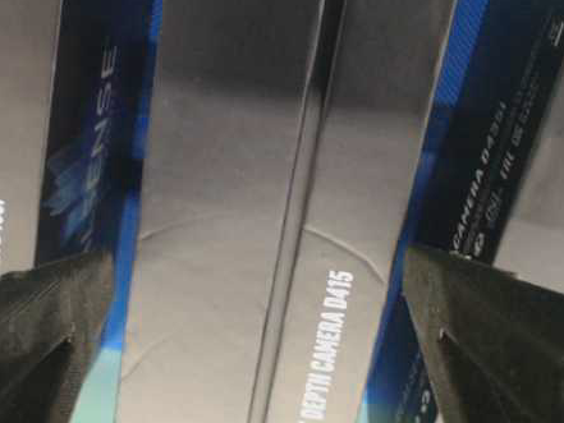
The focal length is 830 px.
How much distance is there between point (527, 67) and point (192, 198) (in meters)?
0.077

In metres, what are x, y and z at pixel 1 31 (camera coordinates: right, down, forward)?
(-0.056, -0.036, 0.166)

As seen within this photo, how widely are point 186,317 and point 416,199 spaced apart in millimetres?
110

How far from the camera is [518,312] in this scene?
0.111 m

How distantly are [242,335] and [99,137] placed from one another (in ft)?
0.237

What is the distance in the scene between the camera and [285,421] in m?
0.187

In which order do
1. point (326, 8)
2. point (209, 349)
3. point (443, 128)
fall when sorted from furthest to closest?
point (443, 128) > point (209, 349) > point (326, 8)

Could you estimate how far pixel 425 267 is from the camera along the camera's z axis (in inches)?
5.89

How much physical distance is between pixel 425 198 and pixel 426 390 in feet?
0.268

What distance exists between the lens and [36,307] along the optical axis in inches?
4.80

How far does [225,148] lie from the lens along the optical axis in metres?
0.168

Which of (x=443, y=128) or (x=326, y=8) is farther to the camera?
(x=443, y=128)

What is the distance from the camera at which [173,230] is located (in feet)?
0.574

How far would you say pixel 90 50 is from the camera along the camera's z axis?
0.627 ft

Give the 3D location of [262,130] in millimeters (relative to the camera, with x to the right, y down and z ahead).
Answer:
(-4, -16, 166)

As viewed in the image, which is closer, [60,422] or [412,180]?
[60,422]

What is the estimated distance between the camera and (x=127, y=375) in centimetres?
18.7

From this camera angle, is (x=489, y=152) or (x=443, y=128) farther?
(x=443, y=128)

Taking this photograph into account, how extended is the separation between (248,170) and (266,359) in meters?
0.044

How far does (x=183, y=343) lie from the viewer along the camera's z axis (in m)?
0.183

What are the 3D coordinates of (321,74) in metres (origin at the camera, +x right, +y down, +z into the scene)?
(0.008, -0.026, 0.162)

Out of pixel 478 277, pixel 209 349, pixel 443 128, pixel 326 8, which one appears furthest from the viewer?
pixel 443 128

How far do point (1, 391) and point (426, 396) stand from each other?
4.39 inches
